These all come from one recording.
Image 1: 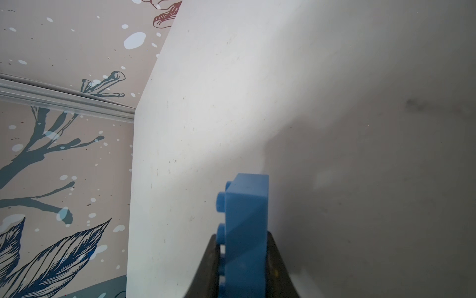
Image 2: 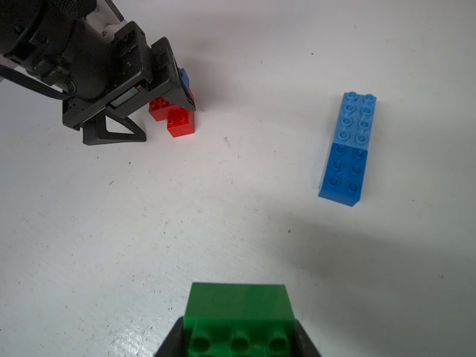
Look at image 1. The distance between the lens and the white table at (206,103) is 180 mm.
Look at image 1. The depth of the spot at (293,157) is 97 mm.
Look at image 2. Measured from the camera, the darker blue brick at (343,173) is 169 mm away.
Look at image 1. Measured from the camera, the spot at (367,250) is 69 mm away.
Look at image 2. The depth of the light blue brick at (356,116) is 186 mm.
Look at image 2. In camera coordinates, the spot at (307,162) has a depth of 210 mm.
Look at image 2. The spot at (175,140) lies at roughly 247 mm from the camera.
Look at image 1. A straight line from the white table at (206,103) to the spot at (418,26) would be 155 mm long.
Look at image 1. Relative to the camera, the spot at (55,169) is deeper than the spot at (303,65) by 346 mm.
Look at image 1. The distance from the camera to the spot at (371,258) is 68 mm.
